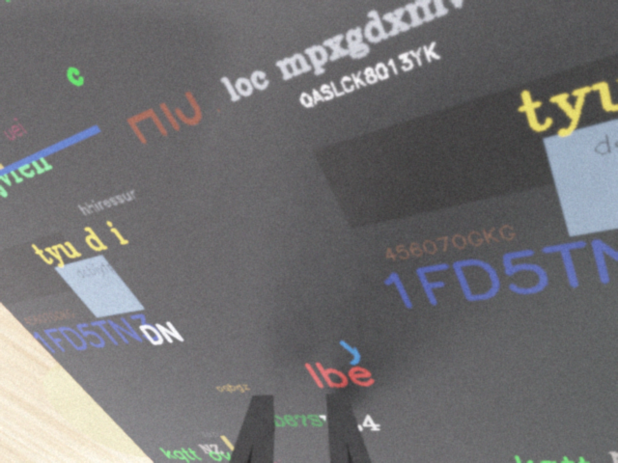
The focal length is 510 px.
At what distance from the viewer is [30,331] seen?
0.12 meters

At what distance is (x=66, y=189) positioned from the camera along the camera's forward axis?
0.280ft

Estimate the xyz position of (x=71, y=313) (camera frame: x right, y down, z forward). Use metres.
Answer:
(-0.050, 0.017, 0.108)

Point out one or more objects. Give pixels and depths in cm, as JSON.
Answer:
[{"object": "book", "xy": [321, 219], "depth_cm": 7.2}]

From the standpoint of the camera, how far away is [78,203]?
0.09m

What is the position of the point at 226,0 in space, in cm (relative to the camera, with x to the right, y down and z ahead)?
(-0.9, -2.6, 5.8)

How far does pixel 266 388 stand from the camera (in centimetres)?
10.2

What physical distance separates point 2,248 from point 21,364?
13.5 centimetres

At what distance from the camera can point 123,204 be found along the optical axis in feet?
0.27

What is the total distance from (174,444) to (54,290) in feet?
0.17

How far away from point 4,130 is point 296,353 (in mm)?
61

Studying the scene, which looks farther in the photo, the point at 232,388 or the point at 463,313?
the point at 232,388

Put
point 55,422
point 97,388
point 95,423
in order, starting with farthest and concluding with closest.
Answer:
1. point 55,422
2. point 95,423
3. point 97,388

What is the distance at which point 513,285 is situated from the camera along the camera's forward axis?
2.70 inches

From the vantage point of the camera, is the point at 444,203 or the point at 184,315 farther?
the point at 184,315

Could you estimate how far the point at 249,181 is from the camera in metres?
0.07

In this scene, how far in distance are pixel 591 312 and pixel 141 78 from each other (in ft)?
0.22

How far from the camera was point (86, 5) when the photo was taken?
64 millimetres
